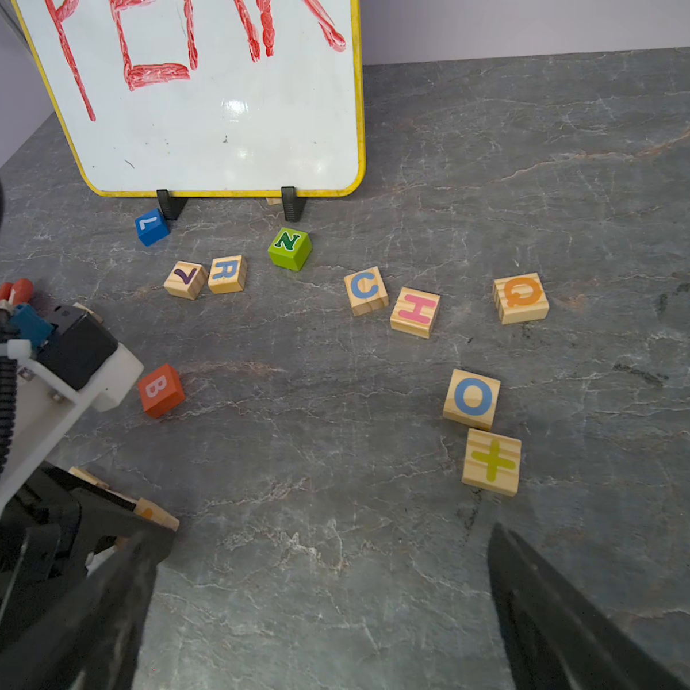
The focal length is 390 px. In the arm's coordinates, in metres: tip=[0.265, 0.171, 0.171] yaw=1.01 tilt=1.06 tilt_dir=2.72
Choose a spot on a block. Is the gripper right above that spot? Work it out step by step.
Block: pixel (491, 466)
Where the gripper would land: (386, 587)
Gap right in the picture ≈ 0.068 m
Gap up in the picture ≈ 0.056 m
Picture right, in the arm's axes = (cos(yaw), sin(yaw)) = (cos(1.01), sin(1.01)) = (0.532, 0.847)
Picture up, in the arm's axes = (-sin(yaw), cos(yaw)) = (-0.847, 0.532)
Move = gap right * picture right + gap up * picture up = 0.068 * (0.532, 0.847) + 0.056 * (-0.847, 0.532) = (-0.011, 0.087) m
Goal = tip + move = (0.265, 0.171) + (-0.011, 0.087) = (0.254, 0.258) m
Distance to move = sqrt((-0.011)^2 + 0.087^2) = 0.088 m
Lined up (within 0.02 m)? 0.088 >= 0.02, so no
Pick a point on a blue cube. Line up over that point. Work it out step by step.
Blue cube: pixel (153, 231)
Where the gripper would land: (386, 587)
Gap right in the picture ≈ -0.218 m
Gap up in the picture ≈ 0.304 m
Picture right, in the arm's axes = (cos(yaw), sin(yaw)) = (cos(1.01), sin(1.01)) = (0.532, 0.847)
Picture up, in the arm's axes = (-sin(yaw), cos(yaw)) = (-0.847, 0.532)
Move = gap right * picture right + gap up * picture up = -0.218 * (0.532, 0.847) + 0.304 * (-0.847, 0.532) = (-0.373, -0.023) m
Goal = tip + move = (0.265, 0.171) + (-0.373, -0.023) = (-0.108, 0.148) m
Distance to move = sqrt((-0.373)^2 + (-0.023)^2) = 0.374 m
Already lined up (within 0.02 m)? 0.374 >= 0.02, so no
